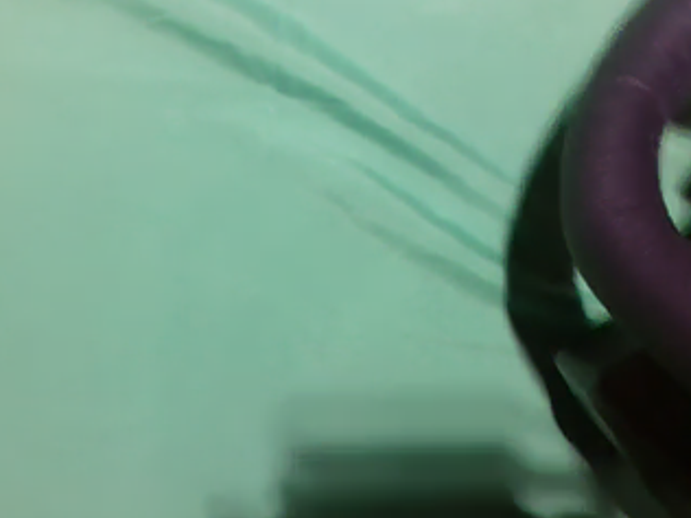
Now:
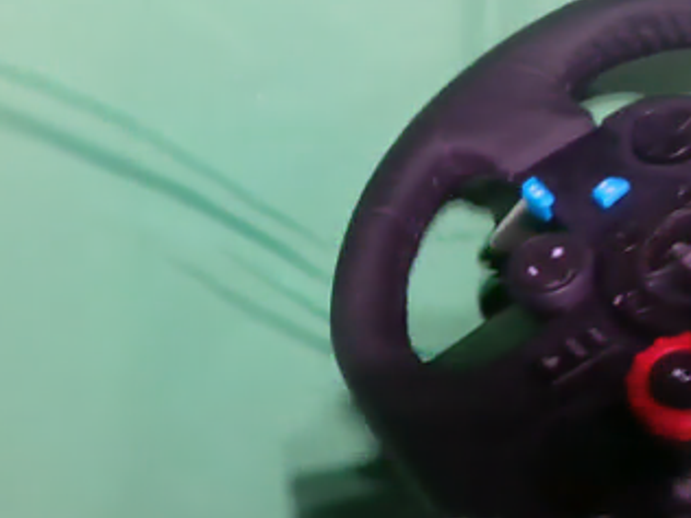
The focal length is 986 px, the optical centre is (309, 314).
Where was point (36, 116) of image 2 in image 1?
[157, 3]
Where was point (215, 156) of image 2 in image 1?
[368, 60]
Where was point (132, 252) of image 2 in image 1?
[262, 171]
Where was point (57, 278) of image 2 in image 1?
[171, 199]
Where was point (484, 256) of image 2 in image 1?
[685, 194]
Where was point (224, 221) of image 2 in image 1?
[374, 139]
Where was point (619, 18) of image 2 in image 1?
out of view
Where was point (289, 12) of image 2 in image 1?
out of view
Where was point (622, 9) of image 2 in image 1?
out of view
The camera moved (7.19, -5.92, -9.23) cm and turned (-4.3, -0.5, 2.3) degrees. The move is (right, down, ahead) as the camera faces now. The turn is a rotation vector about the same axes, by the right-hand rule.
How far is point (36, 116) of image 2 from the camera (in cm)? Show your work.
In image 1: (157, 3)
Lens distortion: small
Corrected for the turn = (157, 3) rotated by (4.3, 0.5, -2.3) degrees = (148, -74)
Parallax in y = -74 - 116 = -190 px
Pixels from centre = -74 - 314 = -388 px
Depth = (focal length * move down - pixels from centre * move ahead) / parallax = (986 * (-5.92) - (-388) * (-9.23)) / (-190) = (-5837.12 - 3581.24) / (-190) = -9418.36 / (-190) = 49.6 cm
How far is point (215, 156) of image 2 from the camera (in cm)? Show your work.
In image 1: (368, 60)
Lens distortion: small
Corrected for the turn = (368, 60) rotated by (4.3, 0.5, -2.3) degrees = (366, -23)
Parallax in y = -23 - 156 = -179 px
Pixels from centre = -23 - 314 = -337 px
Depth = (focal length * move down - pixels from centre * move ahead) / parallax = (986 * (-5.92) - (-337) * (-9.23)) / (-179) = (-5837.12 - 3110.51) / (-179) = -8947.63 / (-179) = 50.0 cm
